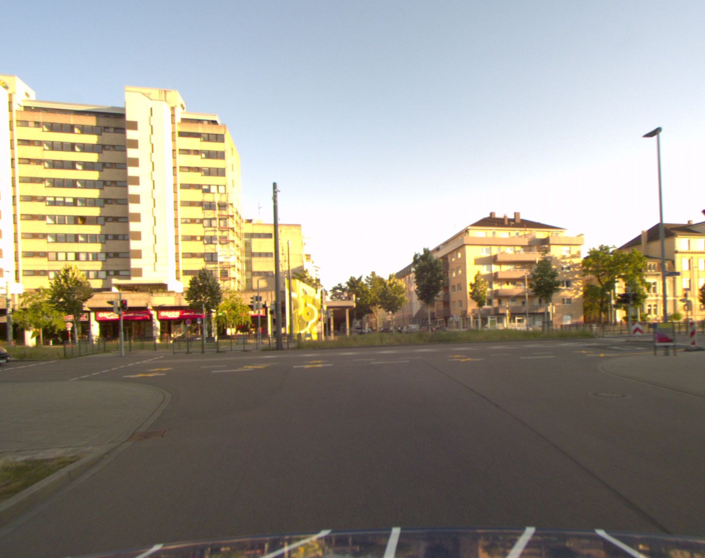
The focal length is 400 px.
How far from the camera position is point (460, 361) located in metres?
14.9

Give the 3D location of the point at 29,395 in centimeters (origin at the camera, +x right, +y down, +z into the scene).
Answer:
(-865, 323, 1156)

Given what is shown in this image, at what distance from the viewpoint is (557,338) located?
24997 millimetres

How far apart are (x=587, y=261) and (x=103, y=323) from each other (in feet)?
244

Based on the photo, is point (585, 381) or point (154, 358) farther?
point (154, 358)

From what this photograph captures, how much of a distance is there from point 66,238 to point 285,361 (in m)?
67.1

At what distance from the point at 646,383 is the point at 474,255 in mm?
54873

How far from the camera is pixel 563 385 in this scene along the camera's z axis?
9.15 m

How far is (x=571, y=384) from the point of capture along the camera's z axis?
30.4 ft

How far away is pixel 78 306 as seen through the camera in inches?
1408

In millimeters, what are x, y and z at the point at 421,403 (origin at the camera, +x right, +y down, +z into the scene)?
(1447, 2539, 7757)

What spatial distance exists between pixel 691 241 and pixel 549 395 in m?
82.0

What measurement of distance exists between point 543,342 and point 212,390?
20.0m

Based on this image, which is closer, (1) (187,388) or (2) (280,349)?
(1) (187,388)

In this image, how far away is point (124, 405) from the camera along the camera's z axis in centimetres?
931

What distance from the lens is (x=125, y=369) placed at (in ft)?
57.3

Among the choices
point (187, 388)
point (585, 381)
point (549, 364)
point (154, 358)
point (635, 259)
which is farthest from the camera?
point (635, 259)

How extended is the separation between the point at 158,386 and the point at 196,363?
658cm

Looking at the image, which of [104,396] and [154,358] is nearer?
[104,396]

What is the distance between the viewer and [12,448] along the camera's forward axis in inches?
250

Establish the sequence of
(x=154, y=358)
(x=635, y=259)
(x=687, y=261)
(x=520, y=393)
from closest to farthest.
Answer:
(x=520, y=393), (x=154, y=358), (x=635, y=259), (x=687, y=261)

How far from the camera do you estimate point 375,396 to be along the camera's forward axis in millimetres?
8671

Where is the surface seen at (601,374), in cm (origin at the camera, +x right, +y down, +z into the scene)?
(741, 280, 1071)
